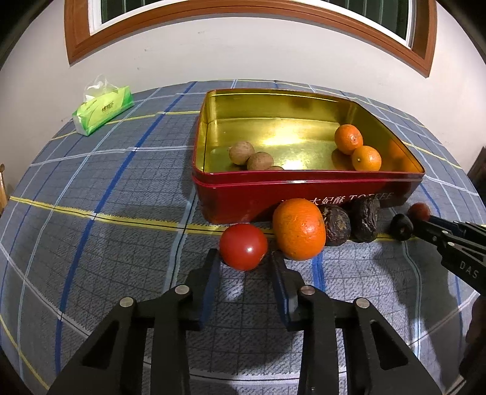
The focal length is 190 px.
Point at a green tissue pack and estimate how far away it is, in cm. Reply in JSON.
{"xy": [103, 107], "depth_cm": 26.0}
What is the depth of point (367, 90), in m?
0.508
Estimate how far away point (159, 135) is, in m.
0.234
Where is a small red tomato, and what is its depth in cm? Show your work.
Position in the image: (243, 244)
Opposite edges: (230, 267), (254, 226)
Apparent size = √((254 - 230)² + (267 - 226)²) = 48 px
Physical size ≈ 3.0 cm
Distance = focal length × physical size / apparent size = 190 × 3.0 / 48 = 11.9 cm
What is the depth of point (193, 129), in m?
0.240
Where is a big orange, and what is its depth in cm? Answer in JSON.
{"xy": [365, 158], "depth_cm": 16.7}
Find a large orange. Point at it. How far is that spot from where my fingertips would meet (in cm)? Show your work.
Where the fingertips would meet: pixel (244, 254), depth ≈ 13.1 cm
Large orange: pixel (299, 229), depth ≈ 10.4 cm
Forward = object depth - fingertip depth = 10.4 - 13.1 = -2.7 cm
Right of the fingertips ≈ 3.2 cm
Down from the fingertips ≈ -2.1 cm
Total distance = √(forward² + right² + down²) = √((-2.7)² + 3.2² + (-2.1)²) = 4.7 cm
